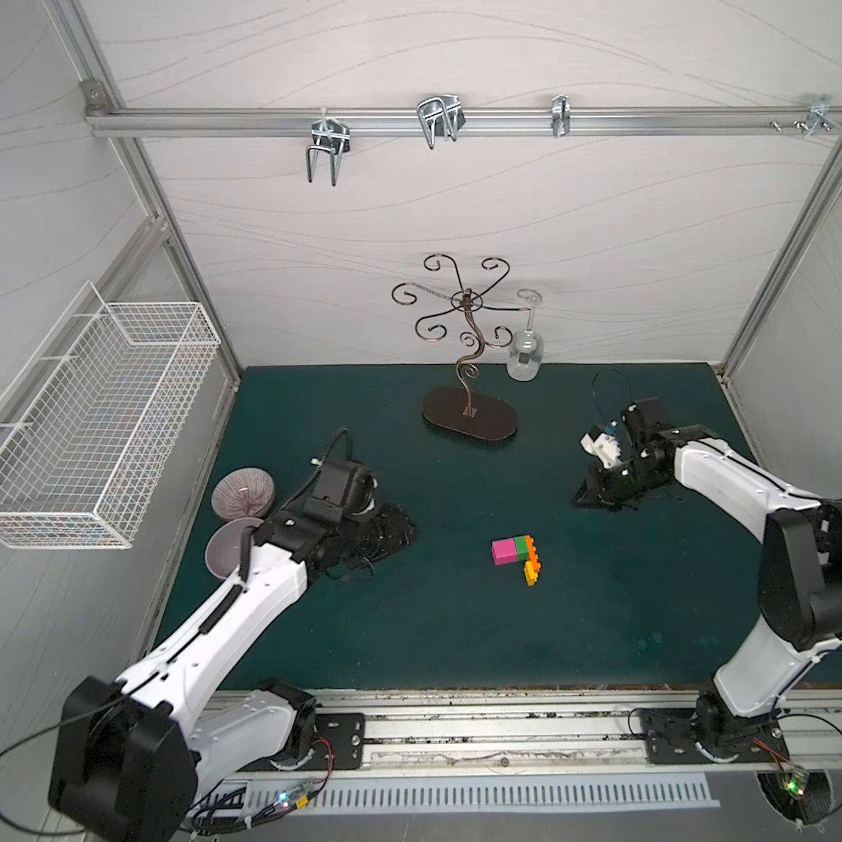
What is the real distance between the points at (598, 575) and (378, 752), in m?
0.440
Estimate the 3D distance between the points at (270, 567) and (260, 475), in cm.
51.1
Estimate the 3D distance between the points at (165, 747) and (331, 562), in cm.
24.1
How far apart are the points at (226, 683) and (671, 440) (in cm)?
57.5
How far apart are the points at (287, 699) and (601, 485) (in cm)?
53.0
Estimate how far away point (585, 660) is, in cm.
82.2
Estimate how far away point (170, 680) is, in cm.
42.6
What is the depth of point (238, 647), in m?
0.481
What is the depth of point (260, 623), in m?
0.506
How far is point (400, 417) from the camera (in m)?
1.142
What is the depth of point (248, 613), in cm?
48.4
